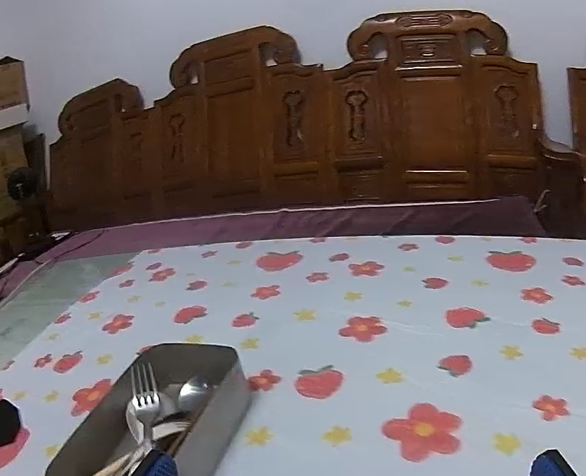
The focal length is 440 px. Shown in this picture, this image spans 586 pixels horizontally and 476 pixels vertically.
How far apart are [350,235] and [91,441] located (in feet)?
2.929

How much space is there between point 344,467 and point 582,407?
0.228 metres

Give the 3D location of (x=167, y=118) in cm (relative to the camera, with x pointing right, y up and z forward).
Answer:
(-50.7, 49.7, 166.4)

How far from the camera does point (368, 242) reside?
769mm

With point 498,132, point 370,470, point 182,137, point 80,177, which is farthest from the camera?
point 80,177

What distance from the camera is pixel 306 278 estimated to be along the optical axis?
0.660 meters

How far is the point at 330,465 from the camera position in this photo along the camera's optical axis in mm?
316

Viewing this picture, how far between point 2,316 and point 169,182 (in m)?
0.963

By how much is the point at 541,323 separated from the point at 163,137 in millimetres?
1567

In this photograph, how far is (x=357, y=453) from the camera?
323 mm

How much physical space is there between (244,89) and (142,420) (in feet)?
4.481

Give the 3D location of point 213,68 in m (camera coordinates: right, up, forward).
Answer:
(-0.313, 0.653, 1.555)

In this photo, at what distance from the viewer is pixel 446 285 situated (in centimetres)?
57.1

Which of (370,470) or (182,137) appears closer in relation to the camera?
(370,470)

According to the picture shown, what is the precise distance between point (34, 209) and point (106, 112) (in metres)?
0.583

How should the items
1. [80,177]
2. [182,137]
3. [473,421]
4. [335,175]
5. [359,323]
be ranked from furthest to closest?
[80,177] → [182,137] → [335,175] → [359,323] → [473,421]

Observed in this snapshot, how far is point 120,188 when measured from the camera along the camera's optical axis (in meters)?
1.783

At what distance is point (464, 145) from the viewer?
128.3 cm

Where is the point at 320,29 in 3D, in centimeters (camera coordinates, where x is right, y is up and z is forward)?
(7.1, 74.6, 141.3)

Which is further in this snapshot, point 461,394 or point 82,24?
point 82,24

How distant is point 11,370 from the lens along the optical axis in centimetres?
56.9

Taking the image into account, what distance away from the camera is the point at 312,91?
4.750 feet

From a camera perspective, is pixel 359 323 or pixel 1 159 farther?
pixel 1 159
